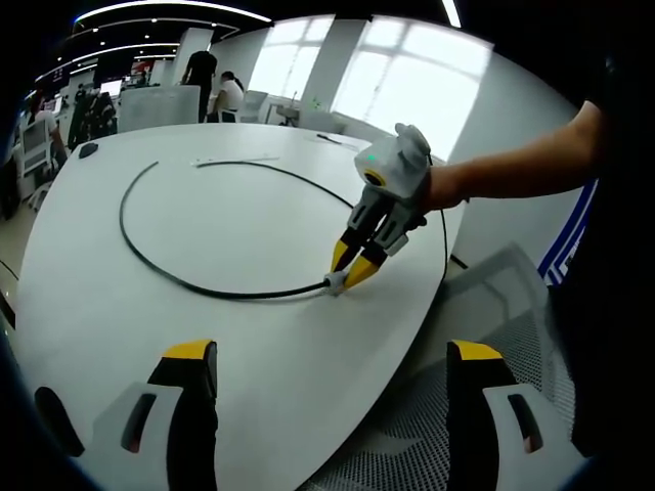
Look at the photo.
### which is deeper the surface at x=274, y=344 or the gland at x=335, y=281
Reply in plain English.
From the camera's viewpoint, the farther of the surface at x=274, y=344 and the gland at x=335, y=281 is the gland at x=335, y=281.

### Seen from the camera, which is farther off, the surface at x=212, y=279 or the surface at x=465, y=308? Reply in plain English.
Looking at the surface at x=212, y=279 and the surface at x=465, y=308, the one further back is the surface at x=465, y=308.

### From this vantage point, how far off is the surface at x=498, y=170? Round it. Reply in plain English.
The surface at x=498, y=170 sits 21 centimetres from the camera.

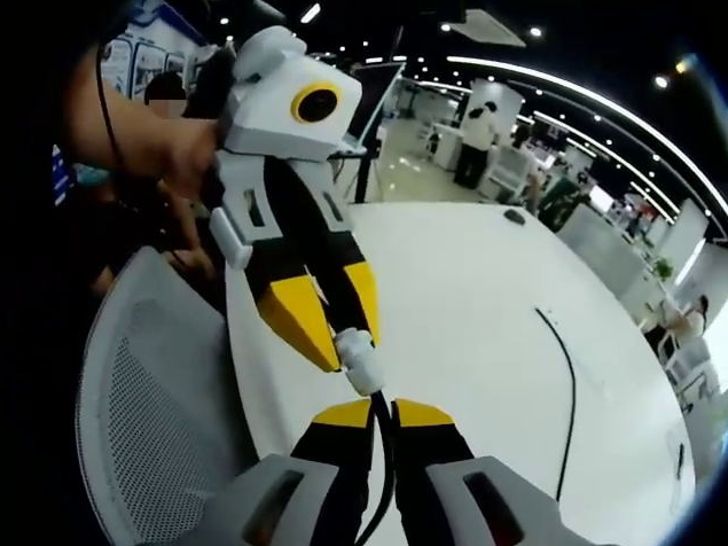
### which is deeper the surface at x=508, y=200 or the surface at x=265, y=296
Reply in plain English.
From the camera's viewpoint, the farther of the surface at x=508, y=200 and the surface at x=265, y=296 is the surface at x=508, y=200.

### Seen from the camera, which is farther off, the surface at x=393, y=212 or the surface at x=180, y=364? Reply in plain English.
Looking at the surface at x=393, y=212 and the surface at x=180, y=364, the one further back is the surface at x=393, y=212.

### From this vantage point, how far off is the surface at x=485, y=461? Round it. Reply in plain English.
The surface at x=485, y=461 sits 5 centimetres from the camera.

